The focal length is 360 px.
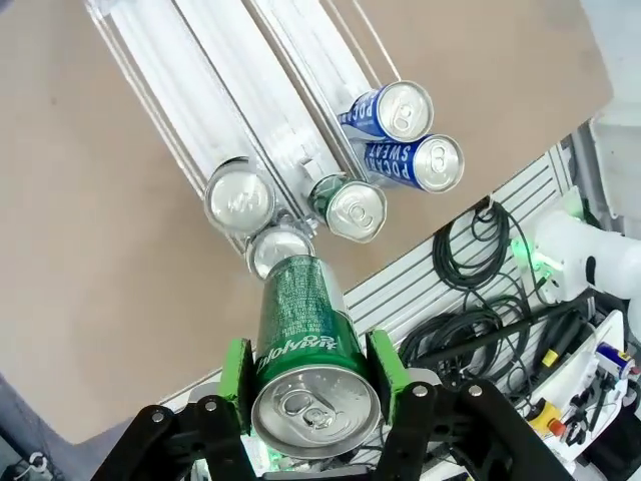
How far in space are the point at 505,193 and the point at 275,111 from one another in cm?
48.6

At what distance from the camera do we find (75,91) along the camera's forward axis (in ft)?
1.10

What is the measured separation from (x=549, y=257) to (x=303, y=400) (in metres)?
0.69

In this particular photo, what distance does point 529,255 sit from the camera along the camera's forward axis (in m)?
0.63

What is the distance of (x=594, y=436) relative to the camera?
0.90 meters

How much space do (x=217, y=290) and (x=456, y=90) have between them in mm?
398

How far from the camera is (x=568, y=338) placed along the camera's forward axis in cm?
75.0

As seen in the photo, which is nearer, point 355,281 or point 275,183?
point 275,183

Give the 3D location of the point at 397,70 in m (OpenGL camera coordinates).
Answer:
(0.096, 0.211, -0.404)

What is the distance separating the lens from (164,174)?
38.5cm

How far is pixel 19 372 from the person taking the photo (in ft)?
1.33

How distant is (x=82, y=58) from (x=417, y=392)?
46.2 centimetres

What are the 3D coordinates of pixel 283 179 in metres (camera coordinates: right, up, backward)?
(-0.039, 0.072, -0.405)

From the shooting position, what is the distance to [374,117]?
284 millimetres

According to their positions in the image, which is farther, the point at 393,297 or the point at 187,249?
the point at 393,297

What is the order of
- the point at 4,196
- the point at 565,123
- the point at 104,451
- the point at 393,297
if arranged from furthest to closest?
1. the point at 104,451
2. the point at 393,297
3. the point at 565,123
4. the point at 4,196

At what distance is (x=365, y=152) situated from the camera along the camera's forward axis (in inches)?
16.14

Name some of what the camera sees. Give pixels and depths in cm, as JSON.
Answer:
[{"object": "can", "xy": [297, 330], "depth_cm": 14.4}]
